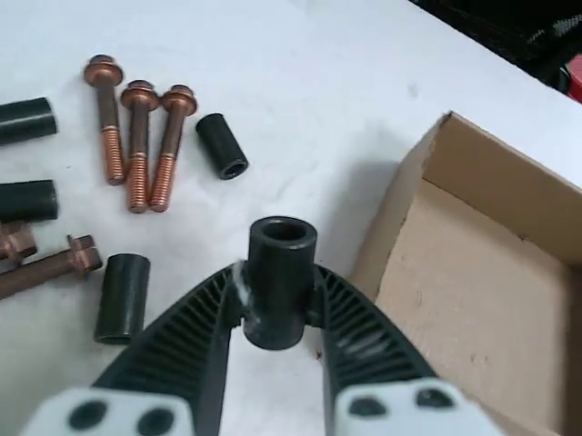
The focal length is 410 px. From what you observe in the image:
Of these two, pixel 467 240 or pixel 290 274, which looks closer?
pixel 290 274

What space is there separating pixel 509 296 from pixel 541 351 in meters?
0.037

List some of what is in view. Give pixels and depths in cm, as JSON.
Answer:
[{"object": "black sleeve", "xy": [280, 272], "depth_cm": 11.8}]

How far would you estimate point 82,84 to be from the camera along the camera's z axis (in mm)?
237

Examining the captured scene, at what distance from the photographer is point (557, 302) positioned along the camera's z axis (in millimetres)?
280

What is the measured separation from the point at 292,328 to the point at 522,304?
0.205 m

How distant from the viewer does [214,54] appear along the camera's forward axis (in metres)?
0.285

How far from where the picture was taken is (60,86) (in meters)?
0.231

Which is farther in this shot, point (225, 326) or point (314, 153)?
point (314, 153)

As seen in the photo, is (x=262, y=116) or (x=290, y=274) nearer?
(x=290, y=274)

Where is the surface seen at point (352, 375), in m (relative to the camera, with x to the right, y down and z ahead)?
(0.011, 0.033, 0.086)

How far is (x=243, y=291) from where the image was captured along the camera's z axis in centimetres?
12.4

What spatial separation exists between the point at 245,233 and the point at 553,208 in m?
0.199

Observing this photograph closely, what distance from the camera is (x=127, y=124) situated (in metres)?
0.236

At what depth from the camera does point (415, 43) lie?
1.238 ft

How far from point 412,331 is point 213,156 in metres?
0.151

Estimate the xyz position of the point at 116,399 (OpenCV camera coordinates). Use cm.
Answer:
(-3.3, 3.3, 7.6)

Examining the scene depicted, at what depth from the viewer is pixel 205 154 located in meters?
0.243
